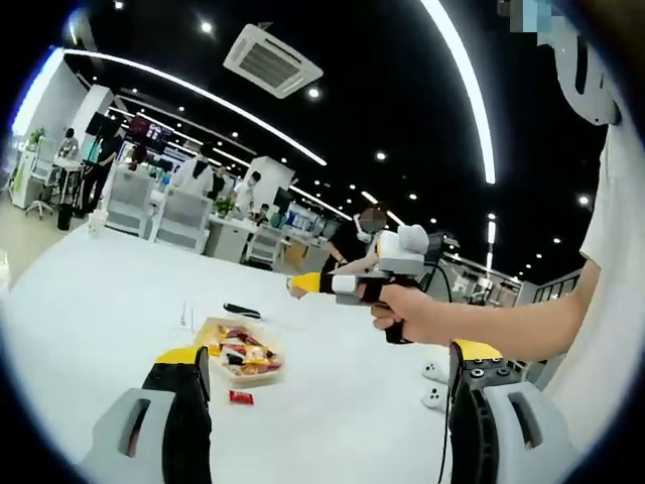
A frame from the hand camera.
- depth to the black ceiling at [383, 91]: 2.08 metres.
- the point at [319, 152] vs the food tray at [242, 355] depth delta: 3.93 metres.
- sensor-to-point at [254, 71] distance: 1.65 metres.
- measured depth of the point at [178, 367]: 0.07 metres.
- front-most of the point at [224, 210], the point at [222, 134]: The point at [224, 210].
